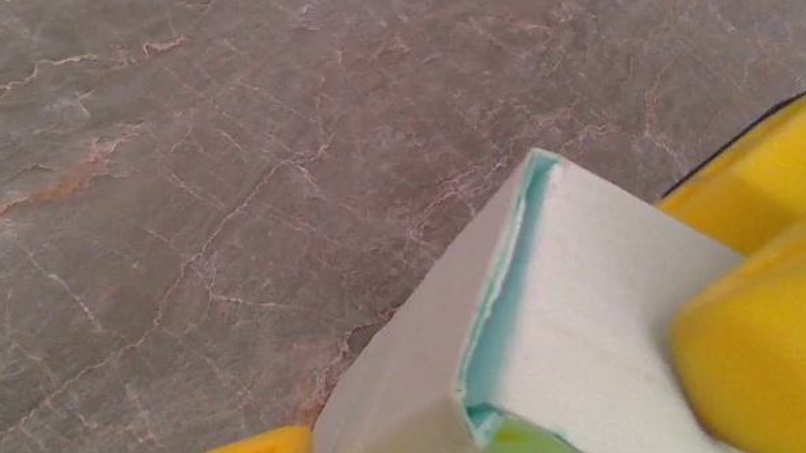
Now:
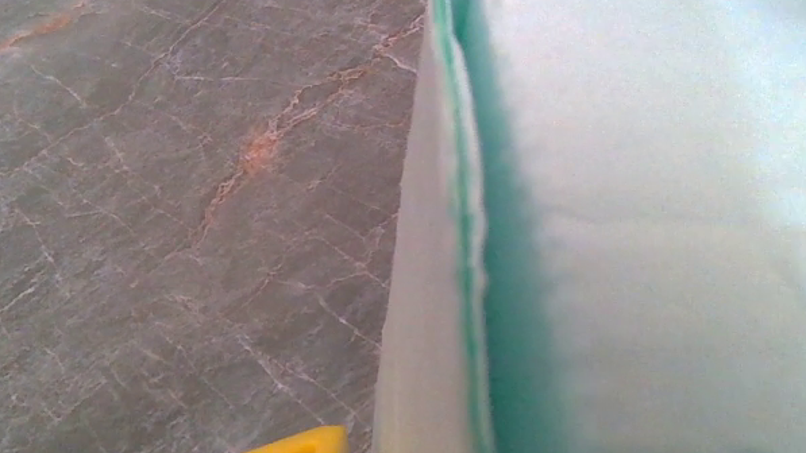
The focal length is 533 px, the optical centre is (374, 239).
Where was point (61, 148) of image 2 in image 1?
[69, 398]
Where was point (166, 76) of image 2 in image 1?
[199, 292]
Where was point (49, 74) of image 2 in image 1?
[52, 271]
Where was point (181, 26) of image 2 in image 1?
[216, 213]
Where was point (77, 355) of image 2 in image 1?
out of view
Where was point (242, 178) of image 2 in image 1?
out of view
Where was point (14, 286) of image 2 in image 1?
out of view
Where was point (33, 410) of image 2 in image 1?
out of view
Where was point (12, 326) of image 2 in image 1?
out of view
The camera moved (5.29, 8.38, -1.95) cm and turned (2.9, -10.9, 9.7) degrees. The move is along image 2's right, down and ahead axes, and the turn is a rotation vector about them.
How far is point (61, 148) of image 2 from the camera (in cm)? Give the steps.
Same point in image 1: (69, 398)
Lens distortion: small
Without the rotation = (69, 398) rotated by (-2.9, 10.9, -9.7) degrees = (218, 452)
Parallax in y = 452 − 148 = 304 px
Pixels from centre = 452 − 239 = 213 px
Depth = (focal length × move down − pixels from centre × move ahead) / parallax = (533 × 8.38 − 213 × (-1.95)) / 304 = (4466.54 − (-415.35)) / 304 = 4881.89 / 304 = 16.1 cm
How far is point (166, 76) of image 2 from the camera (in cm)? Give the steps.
Same point in image 1: (199, 292)
Lens distortion: small
Without the rotation = (199, 292) rotated by (-2.9, 10.9, -9.7) degrees = (318, 336)
Parallax in y = 336 − 76 = 260 px
Pixels from centre = 336 − 239 = 97 px
Depth = (focal length × move down − pixels from centre × move ahead) / parallax = (533 × 8.38 − 97 × (-1.95)) / 260 = (4466.54 − (-189.15)) / 260 = 4655.69 / 260 = 17.9 cm
